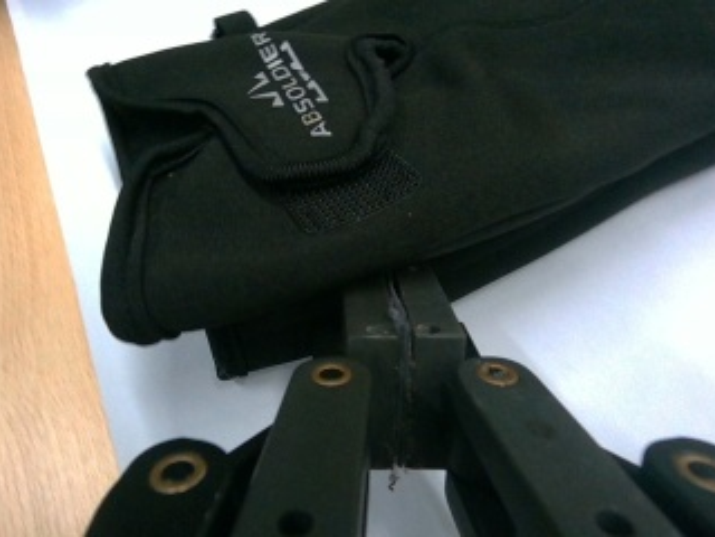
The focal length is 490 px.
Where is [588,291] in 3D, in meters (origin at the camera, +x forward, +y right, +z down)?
(0.121, 0.057, 0.006)

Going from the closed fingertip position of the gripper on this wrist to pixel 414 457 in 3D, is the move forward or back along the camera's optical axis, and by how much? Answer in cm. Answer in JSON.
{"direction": "back", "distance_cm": 3.6}

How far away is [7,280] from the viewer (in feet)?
0.419

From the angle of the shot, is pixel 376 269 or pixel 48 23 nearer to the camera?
pixel 376 269

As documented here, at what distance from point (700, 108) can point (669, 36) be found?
0.019m

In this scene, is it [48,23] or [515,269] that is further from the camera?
[48,23]

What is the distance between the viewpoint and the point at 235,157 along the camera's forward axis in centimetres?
10.0

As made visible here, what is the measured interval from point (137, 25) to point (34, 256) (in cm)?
10.0

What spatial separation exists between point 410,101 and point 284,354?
0.065 meters

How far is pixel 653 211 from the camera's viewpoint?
0.425ft

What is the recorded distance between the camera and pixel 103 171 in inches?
5.70

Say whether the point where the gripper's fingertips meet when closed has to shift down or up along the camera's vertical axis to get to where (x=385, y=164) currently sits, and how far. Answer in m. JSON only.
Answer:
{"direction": "up", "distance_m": 0.028}

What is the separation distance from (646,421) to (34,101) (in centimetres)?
20.2

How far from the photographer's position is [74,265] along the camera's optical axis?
129 millimetres

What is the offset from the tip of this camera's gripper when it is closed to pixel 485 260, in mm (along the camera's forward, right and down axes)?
(-5, 23, -8)

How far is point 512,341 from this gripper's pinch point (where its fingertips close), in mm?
33

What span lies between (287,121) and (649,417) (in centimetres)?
10.1

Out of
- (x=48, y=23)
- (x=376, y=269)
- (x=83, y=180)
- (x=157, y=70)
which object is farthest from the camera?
(x=48, y=23)

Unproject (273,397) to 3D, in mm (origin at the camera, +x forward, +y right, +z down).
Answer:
(98, -17, 26)

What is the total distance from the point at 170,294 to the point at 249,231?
21 mm

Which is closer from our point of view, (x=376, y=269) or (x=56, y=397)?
(x=376, y=269)

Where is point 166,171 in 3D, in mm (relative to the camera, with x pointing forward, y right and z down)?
(91, -36, -19)

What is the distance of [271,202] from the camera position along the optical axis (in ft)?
0.320

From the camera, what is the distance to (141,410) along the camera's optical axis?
0.111 meters

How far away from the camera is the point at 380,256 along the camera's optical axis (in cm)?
8.5

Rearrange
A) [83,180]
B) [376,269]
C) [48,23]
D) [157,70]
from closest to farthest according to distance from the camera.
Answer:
[376,269] → [157,70] → [83,180] → [48,23]

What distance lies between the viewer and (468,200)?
0.311ft
